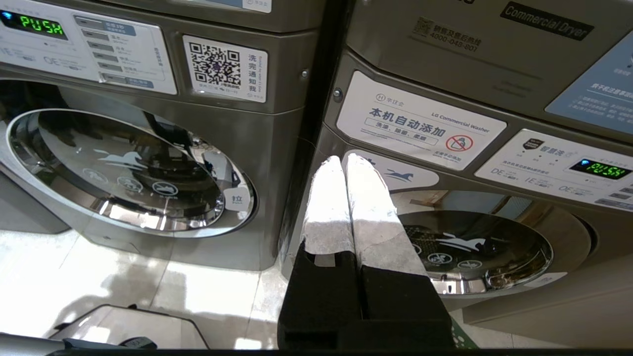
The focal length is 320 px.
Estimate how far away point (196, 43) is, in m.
0.371
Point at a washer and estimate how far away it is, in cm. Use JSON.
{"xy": [152, 103], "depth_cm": 45.7}
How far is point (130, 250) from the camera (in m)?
1.085
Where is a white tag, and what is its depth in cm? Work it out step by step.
Location: (389, 117)
Edge pixels: (344, 100), (483, 149)
Size in pixels = √((483 − 344)² + (149 − 100)²) = 147 px
Physical size ≈ 18.9 cm
Distance from the camera = focal length × physical size / size in pixels = 320 × 18.9 / 147 = 41.1 cm
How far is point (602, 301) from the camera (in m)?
0.775
